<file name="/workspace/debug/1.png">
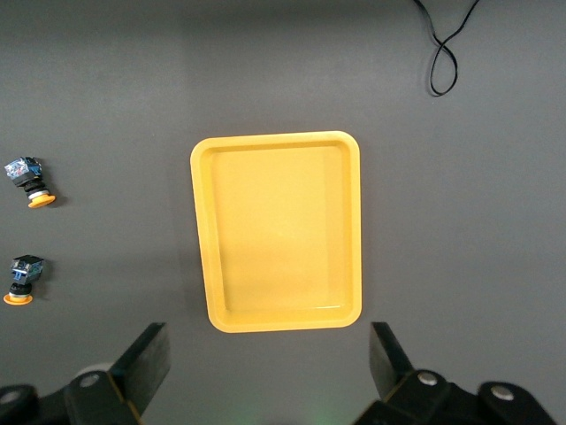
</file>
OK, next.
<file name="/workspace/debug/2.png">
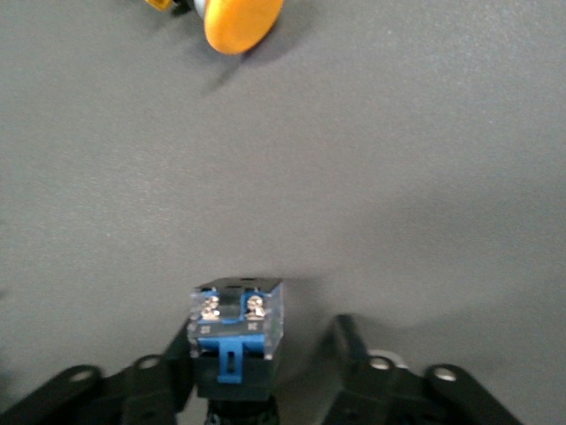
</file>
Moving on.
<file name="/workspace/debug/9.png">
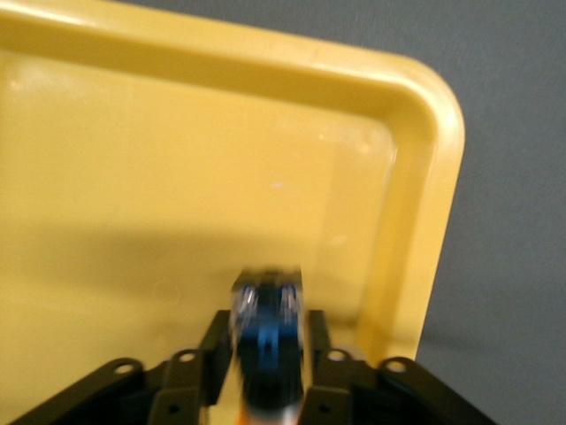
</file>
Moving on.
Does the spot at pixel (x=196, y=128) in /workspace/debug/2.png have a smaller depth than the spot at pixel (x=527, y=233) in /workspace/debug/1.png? Yes.
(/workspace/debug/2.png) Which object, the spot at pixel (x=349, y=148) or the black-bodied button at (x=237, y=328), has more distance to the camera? The spot at pixel (x=349, y=148).
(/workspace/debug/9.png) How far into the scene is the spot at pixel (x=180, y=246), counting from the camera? About 0.187 m.
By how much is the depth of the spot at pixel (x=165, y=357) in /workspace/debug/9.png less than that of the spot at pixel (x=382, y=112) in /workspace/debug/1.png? 0.351 m.
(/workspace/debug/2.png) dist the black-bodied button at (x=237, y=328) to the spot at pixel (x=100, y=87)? About 0.127 m.
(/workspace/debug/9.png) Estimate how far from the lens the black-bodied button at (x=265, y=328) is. About 0.130 m.
